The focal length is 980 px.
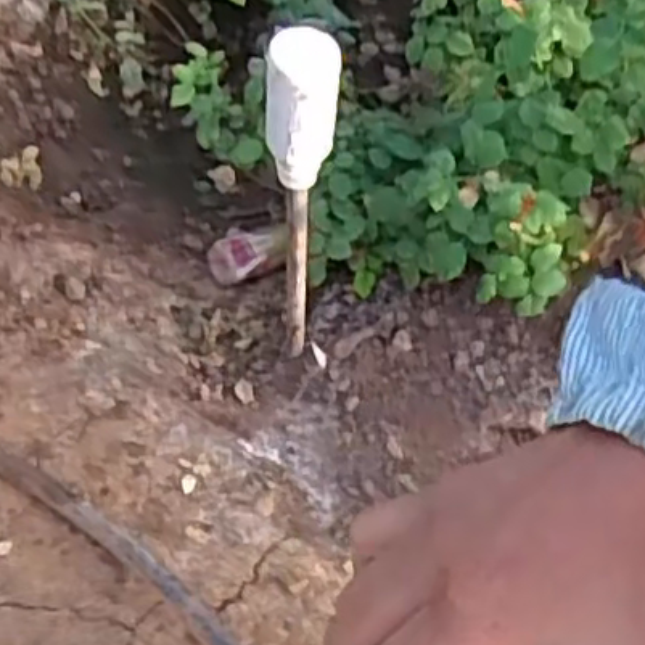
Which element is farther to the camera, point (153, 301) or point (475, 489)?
point (153, 301)

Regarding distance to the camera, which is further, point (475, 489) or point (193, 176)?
point (193, 176)

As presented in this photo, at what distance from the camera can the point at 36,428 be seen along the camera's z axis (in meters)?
1.401

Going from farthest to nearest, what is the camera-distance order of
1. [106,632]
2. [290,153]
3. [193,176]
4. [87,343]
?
[193,176] > [87,343] > [106,632] > [290,153]

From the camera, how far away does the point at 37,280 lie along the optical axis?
5.103ft

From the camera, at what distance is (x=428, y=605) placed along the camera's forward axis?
0.270m

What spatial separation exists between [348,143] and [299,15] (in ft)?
1.732

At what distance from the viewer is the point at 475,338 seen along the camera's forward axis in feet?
4.368

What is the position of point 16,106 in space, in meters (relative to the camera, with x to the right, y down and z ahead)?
(-0.546, -0.384, 1.840)

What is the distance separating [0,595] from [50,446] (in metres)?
0.220

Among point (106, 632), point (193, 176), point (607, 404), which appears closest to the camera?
point (607, 404)

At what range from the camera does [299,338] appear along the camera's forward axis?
141.5 centimetres

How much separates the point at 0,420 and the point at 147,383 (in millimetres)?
207

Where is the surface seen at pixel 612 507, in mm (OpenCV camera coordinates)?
(80, 51, 266)

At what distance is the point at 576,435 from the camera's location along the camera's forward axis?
0.290 m

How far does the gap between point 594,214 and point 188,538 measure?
2.164 ft

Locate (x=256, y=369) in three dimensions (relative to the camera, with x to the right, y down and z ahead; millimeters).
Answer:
(-97, 71, 1475)

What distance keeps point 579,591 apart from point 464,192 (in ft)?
3.508

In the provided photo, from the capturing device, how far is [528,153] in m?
1.247

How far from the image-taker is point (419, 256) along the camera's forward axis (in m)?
1.358

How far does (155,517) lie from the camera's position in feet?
4.312

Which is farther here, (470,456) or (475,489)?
(470,456)

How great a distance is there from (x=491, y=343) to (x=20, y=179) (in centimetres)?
90.8
